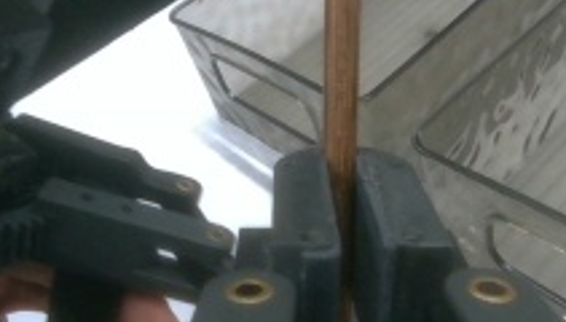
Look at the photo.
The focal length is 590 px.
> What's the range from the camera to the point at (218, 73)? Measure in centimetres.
I'd estimate 32.8 centimetres.
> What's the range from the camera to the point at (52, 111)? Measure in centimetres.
I'd estimate 43.5 centimetres.
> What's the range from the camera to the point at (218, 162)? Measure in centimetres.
I'd estimate 34.6 centimetres.
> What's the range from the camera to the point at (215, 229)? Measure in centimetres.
I'd estimate 14.9 centimetres.
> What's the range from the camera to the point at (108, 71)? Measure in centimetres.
I'd estimate 45.3 centimetres.
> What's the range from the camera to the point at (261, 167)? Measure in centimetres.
I'd estimate 33.4 centimetres.
